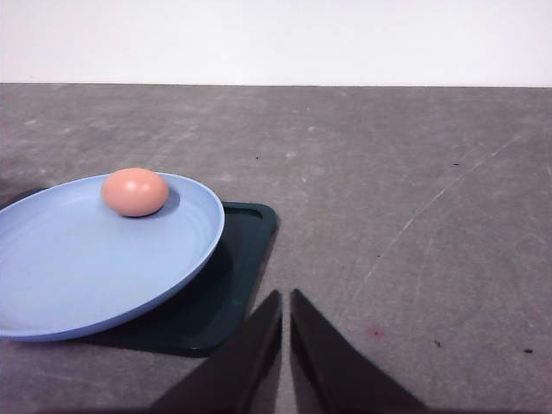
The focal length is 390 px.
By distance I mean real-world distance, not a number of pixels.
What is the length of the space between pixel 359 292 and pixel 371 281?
15mm

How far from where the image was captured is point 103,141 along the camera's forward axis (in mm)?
540

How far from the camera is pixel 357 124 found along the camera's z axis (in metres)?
0.553

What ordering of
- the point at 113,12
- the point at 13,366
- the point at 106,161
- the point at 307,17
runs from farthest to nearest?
1. the point at 113,12
2. the point at 307,17
3. the point at 106,161
4. the point at 13,366

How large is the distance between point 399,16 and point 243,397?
27.23 inches

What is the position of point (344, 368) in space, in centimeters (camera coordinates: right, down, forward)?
(1.3, 3.2, 7.7)

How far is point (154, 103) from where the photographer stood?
66.5cm

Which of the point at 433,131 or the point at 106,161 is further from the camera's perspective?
the point at 433,131

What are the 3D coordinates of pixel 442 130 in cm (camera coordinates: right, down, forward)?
(22.1, -10.2, 52.2)

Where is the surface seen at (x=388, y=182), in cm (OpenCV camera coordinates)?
(11.9, -2.6, 41.6)

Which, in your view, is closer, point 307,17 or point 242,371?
point 242,371

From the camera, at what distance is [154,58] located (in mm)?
739

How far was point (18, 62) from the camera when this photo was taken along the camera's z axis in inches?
31.10

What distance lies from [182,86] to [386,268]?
0.583 m

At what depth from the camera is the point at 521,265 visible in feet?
0.985

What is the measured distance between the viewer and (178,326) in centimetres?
26.3

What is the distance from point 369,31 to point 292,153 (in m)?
0.311

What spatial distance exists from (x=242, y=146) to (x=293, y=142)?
0.066m

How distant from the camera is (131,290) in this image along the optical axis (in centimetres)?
28.8

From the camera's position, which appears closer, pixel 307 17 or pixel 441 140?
pixel 441 140

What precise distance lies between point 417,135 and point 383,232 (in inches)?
8.80

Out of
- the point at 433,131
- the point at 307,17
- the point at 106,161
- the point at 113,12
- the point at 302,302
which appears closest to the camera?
the point at 302,302

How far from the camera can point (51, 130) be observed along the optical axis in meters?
0.583
